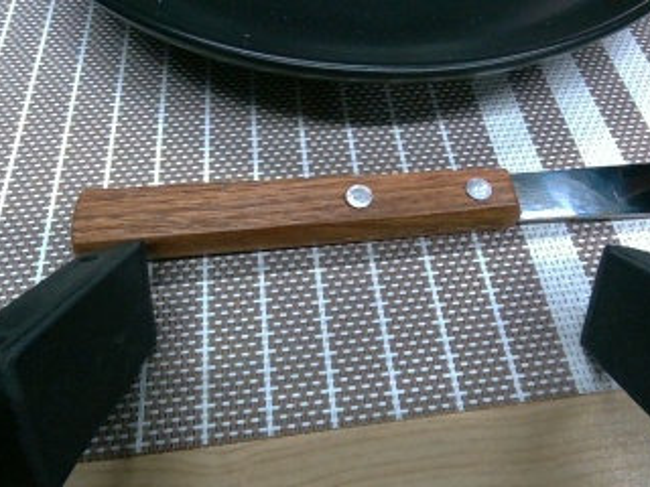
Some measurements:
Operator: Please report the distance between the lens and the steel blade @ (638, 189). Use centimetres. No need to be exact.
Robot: 11 cm
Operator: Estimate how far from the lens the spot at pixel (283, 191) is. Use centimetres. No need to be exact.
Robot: 10 cm
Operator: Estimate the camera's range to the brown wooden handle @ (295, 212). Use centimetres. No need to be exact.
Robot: 10 cm
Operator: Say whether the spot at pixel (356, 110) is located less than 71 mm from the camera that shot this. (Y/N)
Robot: N
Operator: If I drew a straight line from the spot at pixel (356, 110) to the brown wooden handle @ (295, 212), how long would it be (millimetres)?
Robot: 44 mm
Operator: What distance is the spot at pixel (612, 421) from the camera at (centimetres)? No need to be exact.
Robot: 9 cm
